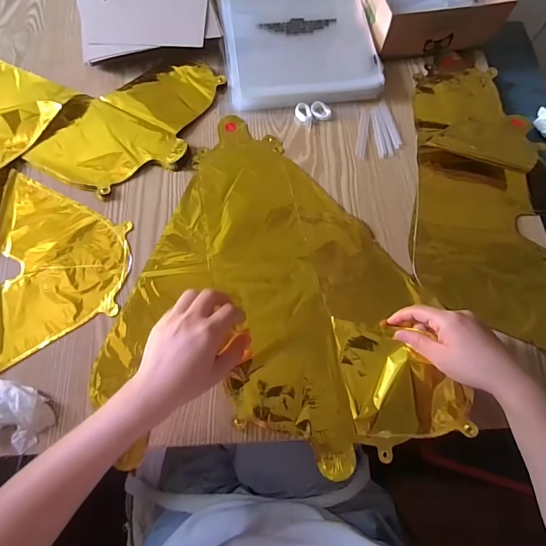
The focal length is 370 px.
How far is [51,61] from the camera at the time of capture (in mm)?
547

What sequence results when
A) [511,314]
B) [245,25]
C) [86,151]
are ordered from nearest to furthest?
[511,314] → [86,151] → [245,25]

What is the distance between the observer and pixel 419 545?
23.48 inches

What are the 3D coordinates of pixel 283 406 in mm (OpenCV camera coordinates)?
(11, 144, 403)

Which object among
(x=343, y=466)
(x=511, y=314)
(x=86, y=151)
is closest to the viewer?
(x=343, y=466)

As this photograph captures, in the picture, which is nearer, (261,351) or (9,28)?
(261,351)

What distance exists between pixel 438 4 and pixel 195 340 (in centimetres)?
56.6

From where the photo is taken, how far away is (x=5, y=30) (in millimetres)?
559

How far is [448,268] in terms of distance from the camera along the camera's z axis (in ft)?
1.528

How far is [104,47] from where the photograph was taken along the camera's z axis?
53.3 cm

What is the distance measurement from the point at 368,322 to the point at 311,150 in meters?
0.246

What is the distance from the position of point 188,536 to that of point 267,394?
0.215 metres

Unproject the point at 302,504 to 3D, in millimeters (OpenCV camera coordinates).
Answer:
(35, 282, 457)

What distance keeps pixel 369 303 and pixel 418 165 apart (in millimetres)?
212

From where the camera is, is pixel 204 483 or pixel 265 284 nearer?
pixel 265 284

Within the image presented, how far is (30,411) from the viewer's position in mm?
377

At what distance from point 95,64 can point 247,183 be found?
30.2 cm

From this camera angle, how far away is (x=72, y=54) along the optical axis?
0.549 m

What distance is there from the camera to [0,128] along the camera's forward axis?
48.9cm

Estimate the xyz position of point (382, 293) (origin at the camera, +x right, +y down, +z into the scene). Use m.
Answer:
(0.130, 0.025, 0.446)

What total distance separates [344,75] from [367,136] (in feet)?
0.310

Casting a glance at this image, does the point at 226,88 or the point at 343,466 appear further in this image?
the point at 226,88

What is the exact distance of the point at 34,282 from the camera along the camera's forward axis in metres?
0.435
